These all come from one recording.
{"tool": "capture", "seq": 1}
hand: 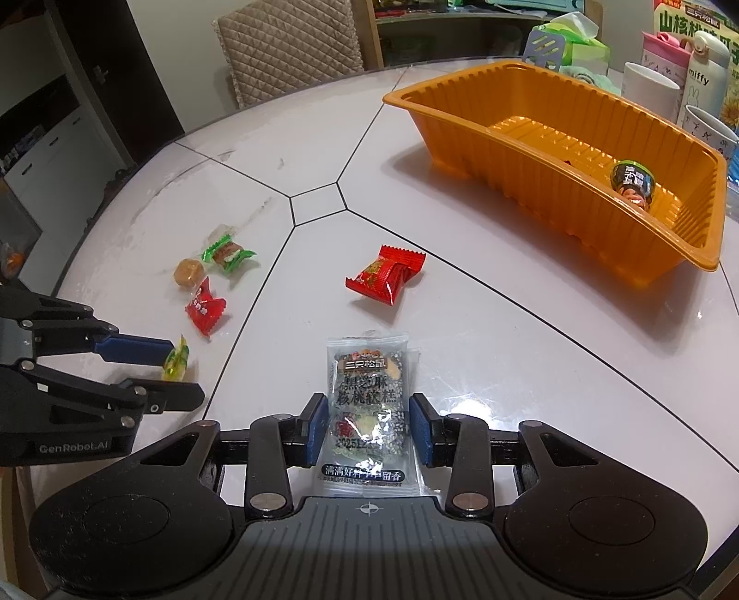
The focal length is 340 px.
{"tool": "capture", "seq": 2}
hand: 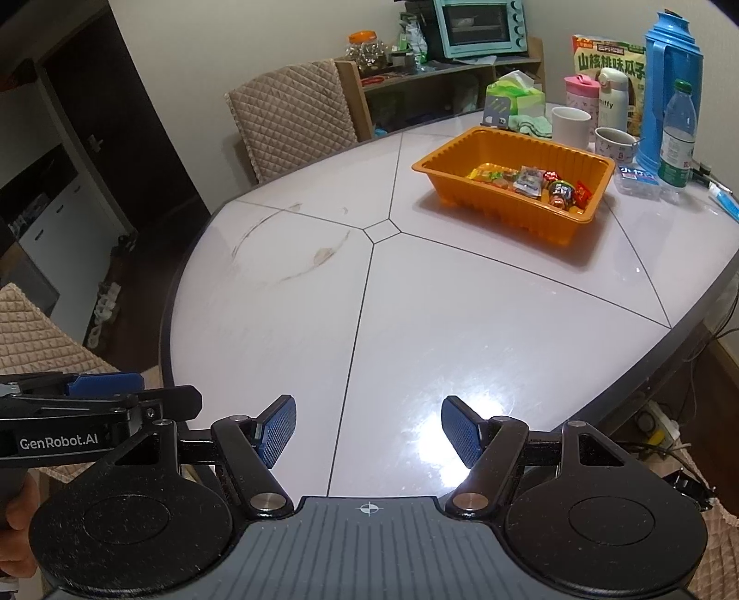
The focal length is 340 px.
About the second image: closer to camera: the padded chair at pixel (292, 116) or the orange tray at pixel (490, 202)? orange tray
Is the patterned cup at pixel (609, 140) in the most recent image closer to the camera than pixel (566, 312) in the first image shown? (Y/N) N
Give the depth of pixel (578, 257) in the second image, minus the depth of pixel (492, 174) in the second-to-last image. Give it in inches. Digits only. 6
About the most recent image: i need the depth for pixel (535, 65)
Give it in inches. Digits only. 44
